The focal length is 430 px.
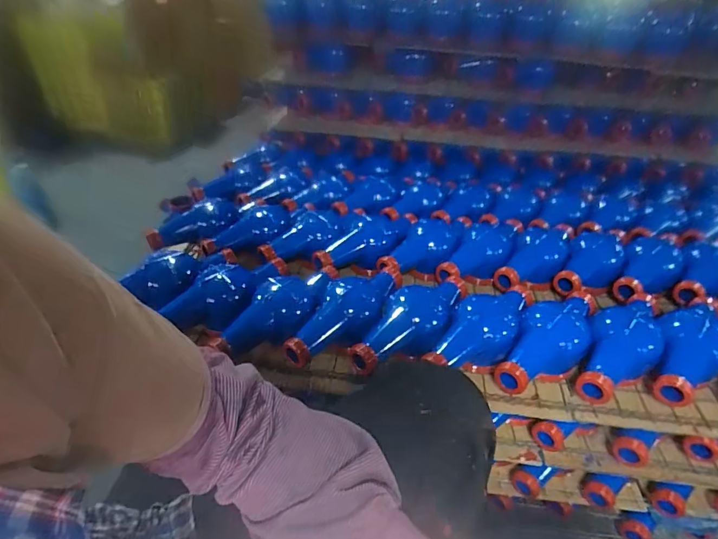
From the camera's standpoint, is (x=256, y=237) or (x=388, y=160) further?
(x=388, y=160)

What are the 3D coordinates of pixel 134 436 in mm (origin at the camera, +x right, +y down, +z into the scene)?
(-123, 91, 233)

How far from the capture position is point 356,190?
889 millimetres

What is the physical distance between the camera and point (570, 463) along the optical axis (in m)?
0.601

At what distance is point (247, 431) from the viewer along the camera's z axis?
11.84 inches

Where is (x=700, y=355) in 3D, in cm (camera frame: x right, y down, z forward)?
(44.0, 11.1, 54.8)

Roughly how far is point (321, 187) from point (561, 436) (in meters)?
0.611

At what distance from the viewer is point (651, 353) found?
0.546m

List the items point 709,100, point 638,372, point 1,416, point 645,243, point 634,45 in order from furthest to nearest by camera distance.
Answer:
point 709,100 > point 634,45 > point 645,243 > point 638,372 > point 1,416

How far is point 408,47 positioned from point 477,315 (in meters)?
0.664

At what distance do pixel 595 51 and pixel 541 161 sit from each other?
0.804 feet

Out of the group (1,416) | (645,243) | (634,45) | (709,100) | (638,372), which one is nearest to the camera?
(1,416)

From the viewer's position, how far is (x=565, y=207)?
835 mm

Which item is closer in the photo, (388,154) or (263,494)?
(263,494)

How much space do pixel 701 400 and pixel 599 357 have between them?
152mm

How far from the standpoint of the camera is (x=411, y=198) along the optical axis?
83.4 cm

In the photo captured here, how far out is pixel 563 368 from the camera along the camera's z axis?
1.871ft

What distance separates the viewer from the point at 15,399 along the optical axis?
14.7 cm

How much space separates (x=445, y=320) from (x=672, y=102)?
2.626 ft

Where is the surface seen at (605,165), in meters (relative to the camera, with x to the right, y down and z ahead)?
(0.606, -0.257, 1.047)

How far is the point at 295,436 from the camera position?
31.8 cm

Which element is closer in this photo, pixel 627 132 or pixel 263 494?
pixel 263 494

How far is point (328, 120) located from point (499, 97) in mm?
417
